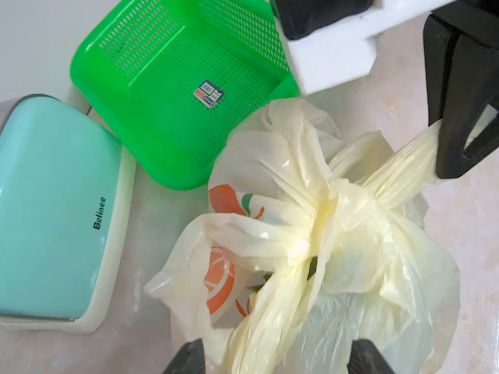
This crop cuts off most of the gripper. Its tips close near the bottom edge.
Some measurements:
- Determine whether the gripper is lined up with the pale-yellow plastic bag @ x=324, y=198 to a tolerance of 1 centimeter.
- no
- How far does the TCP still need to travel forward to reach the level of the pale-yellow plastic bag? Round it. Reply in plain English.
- Estimated 7 centimeters.
